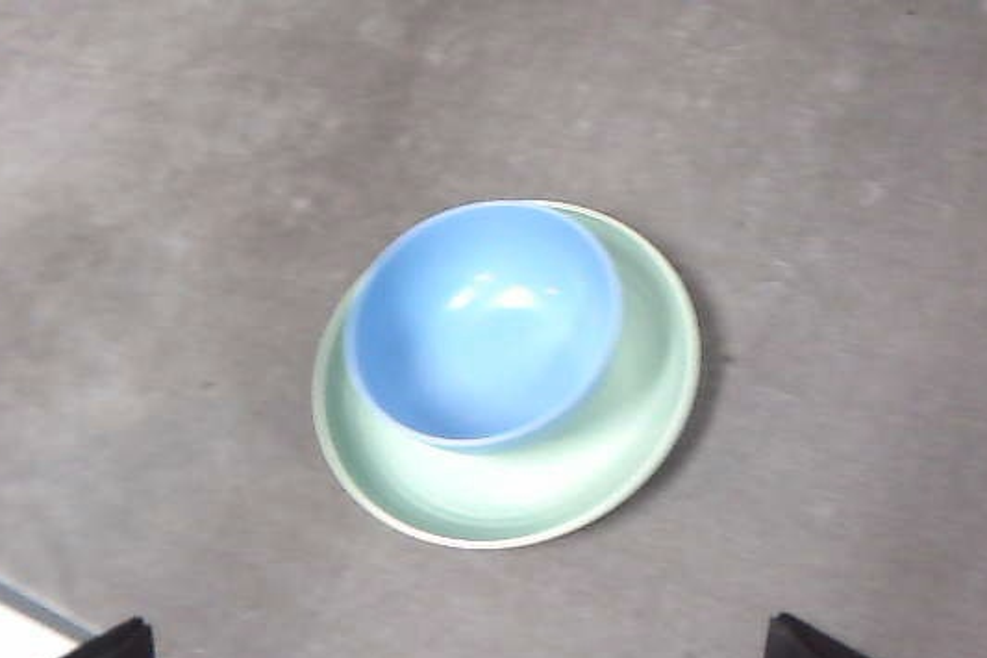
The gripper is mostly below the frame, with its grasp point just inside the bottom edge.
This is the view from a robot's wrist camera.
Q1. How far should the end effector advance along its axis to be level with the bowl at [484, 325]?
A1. The bowl at [484, 325]: 35.0 centimetres.

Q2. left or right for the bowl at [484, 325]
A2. The answer is right.

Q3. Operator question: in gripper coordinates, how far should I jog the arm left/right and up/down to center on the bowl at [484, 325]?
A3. Move the gripper 1.4 centimetres to the right and 3.5 centimetres down.

